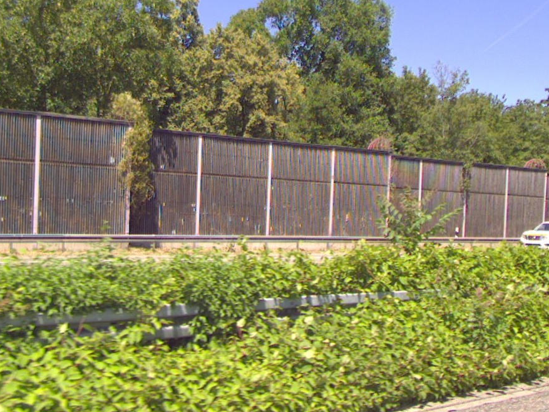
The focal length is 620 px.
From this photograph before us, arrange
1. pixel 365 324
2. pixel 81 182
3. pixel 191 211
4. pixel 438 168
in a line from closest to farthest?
1. pixel 365 324
2. pixel 81 182
3. pixel 191 211
4. pixel 438 168

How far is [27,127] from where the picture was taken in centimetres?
2364

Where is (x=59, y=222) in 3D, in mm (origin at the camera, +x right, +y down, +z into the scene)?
(-8822, 658, 24416)

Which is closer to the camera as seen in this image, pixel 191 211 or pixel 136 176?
pixel 136 176

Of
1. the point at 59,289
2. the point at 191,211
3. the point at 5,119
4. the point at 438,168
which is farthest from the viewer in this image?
the point at 438,168

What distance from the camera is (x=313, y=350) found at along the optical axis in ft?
17.0

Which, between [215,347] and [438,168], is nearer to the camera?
[215,347]

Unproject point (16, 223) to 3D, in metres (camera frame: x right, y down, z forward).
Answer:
(-10.27, 0.67, 23.50)

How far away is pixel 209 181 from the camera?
1184 inches

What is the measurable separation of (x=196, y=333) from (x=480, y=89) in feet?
264

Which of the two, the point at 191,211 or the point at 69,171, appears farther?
the point at 191,211

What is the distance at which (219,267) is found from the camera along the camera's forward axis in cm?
571

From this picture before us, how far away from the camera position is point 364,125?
52152 millimetres

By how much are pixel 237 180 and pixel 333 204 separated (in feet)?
20.0

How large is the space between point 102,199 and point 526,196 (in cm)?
3197

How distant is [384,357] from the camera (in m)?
5.35

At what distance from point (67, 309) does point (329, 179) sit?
2984 cm

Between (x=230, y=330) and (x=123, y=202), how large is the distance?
2112 centimetres

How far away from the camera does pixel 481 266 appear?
304 inches

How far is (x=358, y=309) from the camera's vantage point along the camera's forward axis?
6.63 meters

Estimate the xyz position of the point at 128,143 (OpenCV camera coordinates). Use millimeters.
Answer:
(-6224, -2577, 25762)

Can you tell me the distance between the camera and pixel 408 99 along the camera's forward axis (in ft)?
173

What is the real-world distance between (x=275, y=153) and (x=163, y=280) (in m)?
26.9
